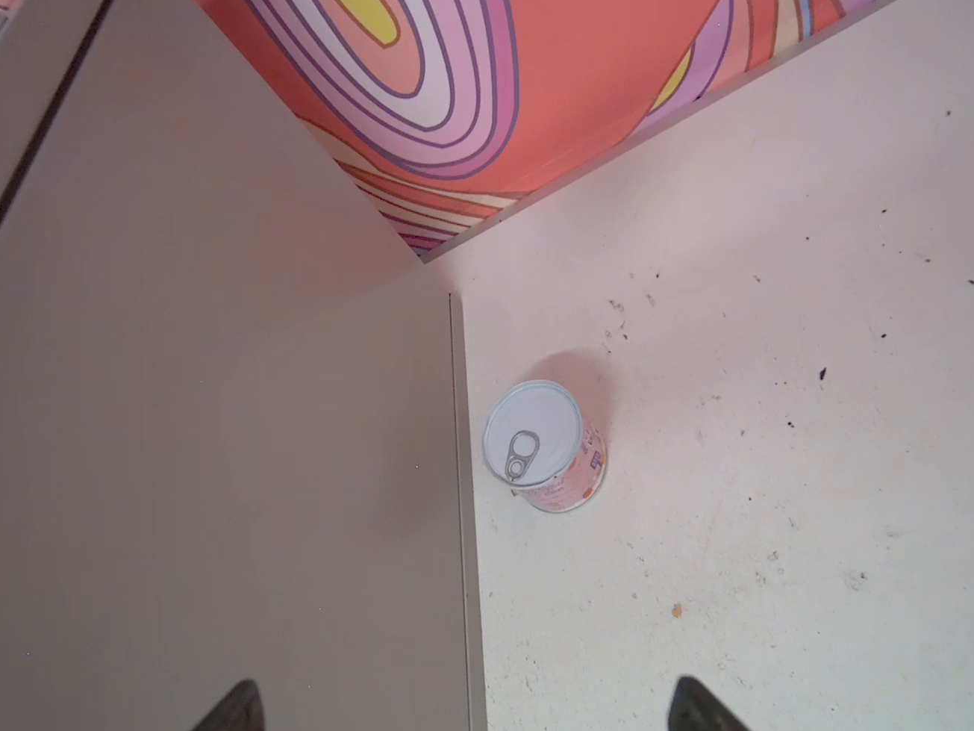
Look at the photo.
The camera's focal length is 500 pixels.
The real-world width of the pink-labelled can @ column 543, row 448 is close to 6.7 centimetres.
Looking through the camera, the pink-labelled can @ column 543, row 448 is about 33.7 centimetres away.
